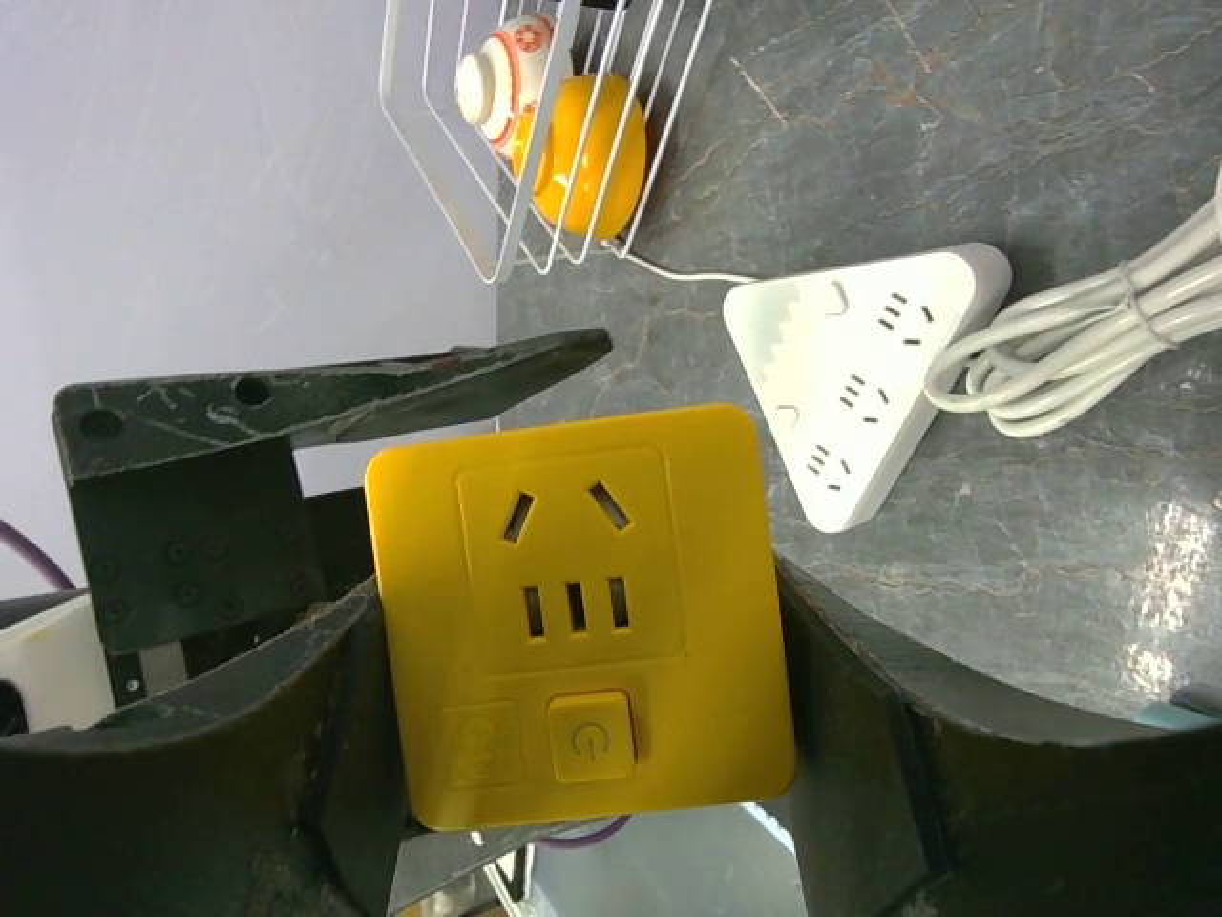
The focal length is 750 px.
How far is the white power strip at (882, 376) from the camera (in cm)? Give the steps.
Real span ≈ 10.0 cm
Opposite edges: (862, 263), (899, 472)
Span in the image = √((899 - 862)² + (472 - 263)²) = 212 px
Depth = focal length · real span / span in the image = 750 · 10.0 / 212 = 35.4 cm
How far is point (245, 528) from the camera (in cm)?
18.6
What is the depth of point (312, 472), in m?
0.801
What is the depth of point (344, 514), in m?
0.211
